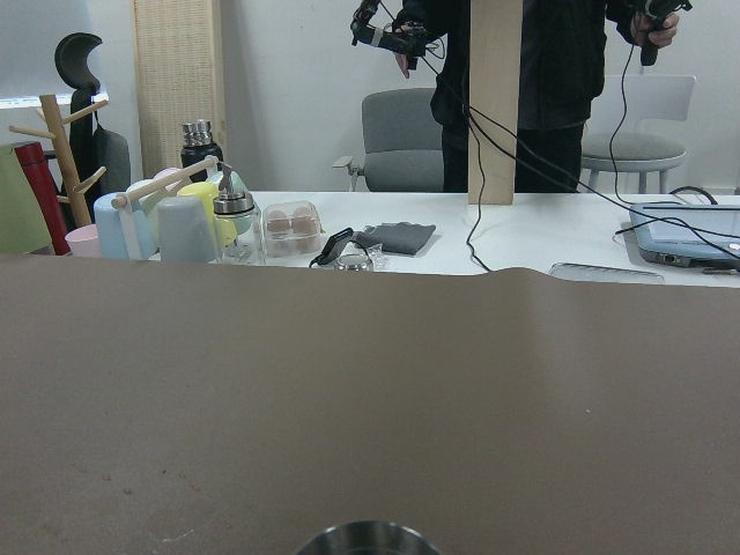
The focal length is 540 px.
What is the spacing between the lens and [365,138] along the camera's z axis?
7.456ft

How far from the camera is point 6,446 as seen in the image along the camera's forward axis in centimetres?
36.8

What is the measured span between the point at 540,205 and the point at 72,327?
0.89 metres

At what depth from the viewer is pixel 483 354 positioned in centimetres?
43.5

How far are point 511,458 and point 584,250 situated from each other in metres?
0.63

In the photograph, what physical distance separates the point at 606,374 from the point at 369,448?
18.9 centimetres

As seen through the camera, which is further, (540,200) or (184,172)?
(540,200)

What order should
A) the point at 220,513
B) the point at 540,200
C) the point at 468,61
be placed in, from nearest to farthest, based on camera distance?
the point at 220,513, the point at 468,61, the point at 540,200

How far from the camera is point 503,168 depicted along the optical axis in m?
1.10

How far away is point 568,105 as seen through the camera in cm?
134.9

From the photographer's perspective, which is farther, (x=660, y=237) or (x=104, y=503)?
(x=660, y=237)

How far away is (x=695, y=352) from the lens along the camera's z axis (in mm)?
418

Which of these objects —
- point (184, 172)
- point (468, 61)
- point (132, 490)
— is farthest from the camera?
point (468, 61)

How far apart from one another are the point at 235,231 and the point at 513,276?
0.35 m

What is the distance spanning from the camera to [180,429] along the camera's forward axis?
374 mm

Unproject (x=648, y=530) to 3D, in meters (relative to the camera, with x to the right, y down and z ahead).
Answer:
(0.143, 0.129, 0.277)

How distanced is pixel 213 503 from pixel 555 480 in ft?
0.65

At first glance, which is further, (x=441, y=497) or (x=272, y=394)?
(x=272, y=394)

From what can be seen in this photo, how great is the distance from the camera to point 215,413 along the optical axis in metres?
0.39

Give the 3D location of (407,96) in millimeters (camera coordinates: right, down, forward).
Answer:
(149, -744, 2173)

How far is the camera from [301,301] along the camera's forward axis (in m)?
0.55

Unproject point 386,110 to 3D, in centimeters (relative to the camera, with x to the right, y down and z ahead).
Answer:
(6.6, -69.7, 220.3)

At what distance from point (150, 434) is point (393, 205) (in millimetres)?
869
